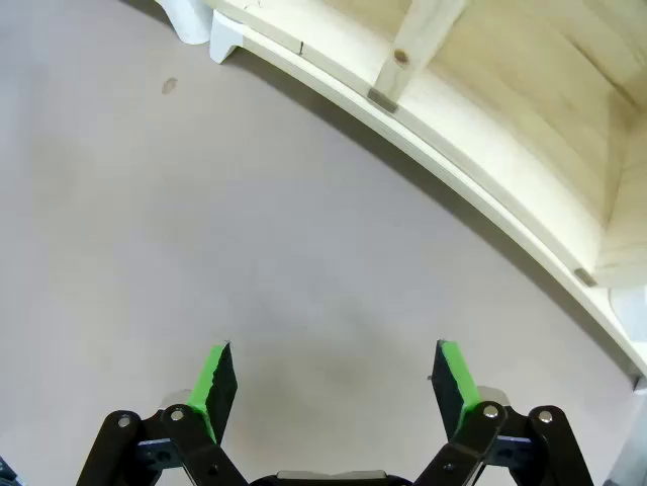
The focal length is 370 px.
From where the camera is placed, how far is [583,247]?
0.215m

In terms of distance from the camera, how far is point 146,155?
251 mm

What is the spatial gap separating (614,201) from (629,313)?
0.089 metres

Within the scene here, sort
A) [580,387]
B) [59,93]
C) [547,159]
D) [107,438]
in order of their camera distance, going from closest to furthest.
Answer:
[107,438]
[547,159]
[59,93]
[580,387]

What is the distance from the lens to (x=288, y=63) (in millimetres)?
226

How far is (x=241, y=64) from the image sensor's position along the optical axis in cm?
27.2

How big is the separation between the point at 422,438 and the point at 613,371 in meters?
0.226

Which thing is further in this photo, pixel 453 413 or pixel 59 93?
pixel 59 93

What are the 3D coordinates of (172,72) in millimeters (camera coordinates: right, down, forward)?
(-127, -150, 264)

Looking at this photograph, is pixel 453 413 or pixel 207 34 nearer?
pixel 453 413

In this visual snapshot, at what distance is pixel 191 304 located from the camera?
240mm

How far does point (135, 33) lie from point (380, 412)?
15.10 inches

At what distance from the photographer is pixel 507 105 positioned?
0.723 ft

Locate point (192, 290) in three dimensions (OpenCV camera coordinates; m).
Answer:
(-0.091, 0.027, 0.242)

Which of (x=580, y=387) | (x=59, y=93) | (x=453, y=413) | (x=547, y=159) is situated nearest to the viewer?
(x=453, y=413)

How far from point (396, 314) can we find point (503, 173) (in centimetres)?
12.3

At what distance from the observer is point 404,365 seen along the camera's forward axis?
0.253 metres

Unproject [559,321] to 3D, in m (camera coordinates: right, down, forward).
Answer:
(0.210, 0.062, 0.276)

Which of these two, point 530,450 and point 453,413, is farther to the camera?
point 453,413

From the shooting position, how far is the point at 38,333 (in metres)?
0.219

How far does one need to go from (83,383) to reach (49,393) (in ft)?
0.124

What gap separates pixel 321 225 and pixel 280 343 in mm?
88

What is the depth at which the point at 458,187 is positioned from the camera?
23.3cm
